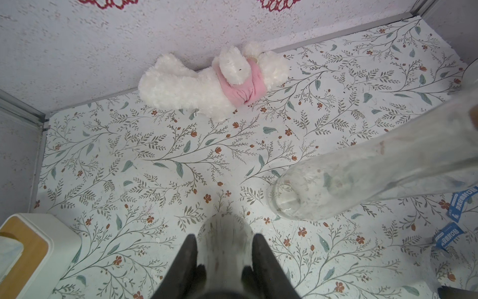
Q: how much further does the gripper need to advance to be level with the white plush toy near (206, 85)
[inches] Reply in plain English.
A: The axial distance from the jaws to the white plush toy near (206, 85) is 11.1 in.
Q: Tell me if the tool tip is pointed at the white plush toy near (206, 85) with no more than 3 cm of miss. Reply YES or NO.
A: NO
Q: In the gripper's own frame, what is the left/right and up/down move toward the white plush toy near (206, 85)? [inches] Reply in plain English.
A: To center the white plush toy near (206, 85) on the tool axis, the gripper moves 1.6 in to the left and 1.6 in up.
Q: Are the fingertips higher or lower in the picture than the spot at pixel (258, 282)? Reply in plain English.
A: In the picture, the fingertips appear higher than the spot at pixel (258, 282).
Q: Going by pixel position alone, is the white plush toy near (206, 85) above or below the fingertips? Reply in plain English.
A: The white plush toy near (206, 85) appears above the fingertips in the photo.
